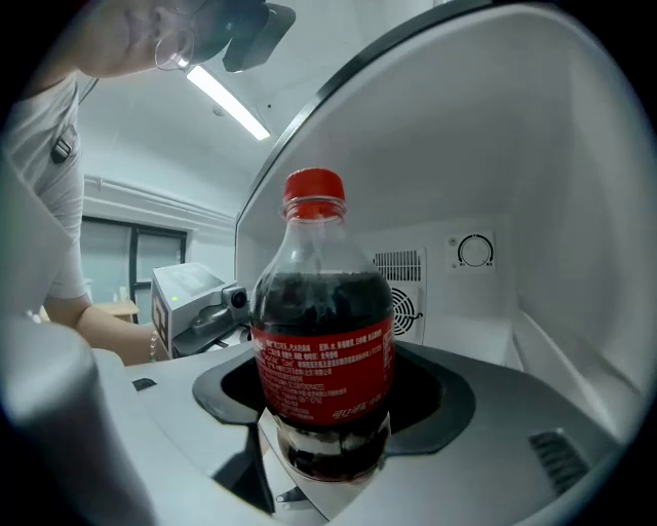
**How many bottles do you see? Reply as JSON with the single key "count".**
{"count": 1}

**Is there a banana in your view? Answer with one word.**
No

**Find the real distance, not the image one, between the bottle at (323, 349) and pixel (300, 203). Roughly is fine.**
~3 inches

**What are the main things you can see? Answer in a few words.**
Bottle, person, ceiling light, window, vent, dial

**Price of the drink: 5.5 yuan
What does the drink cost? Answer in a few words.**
5.5 yuan

